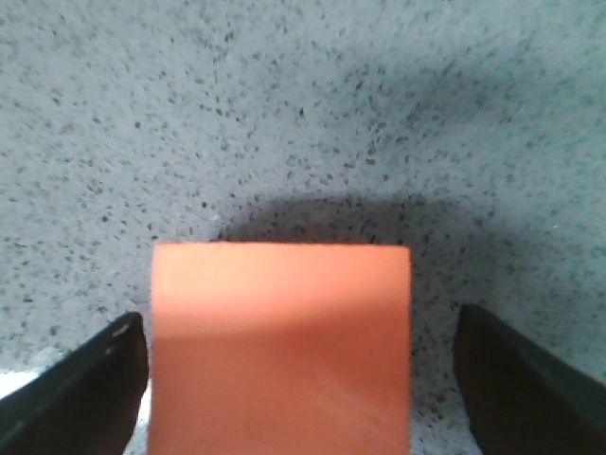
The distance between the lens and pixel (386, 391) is 0.107 meters.
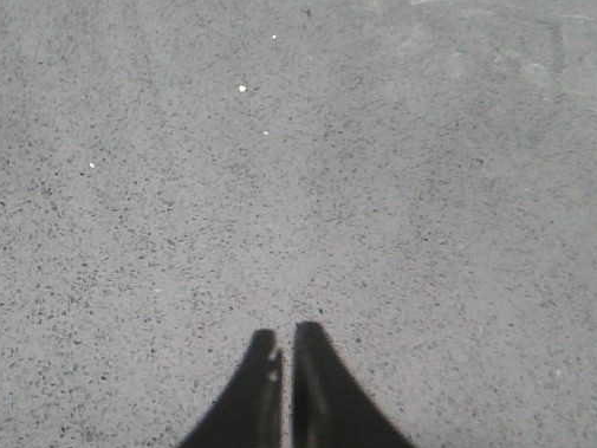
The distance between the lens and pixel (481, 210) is 0.401 meters.
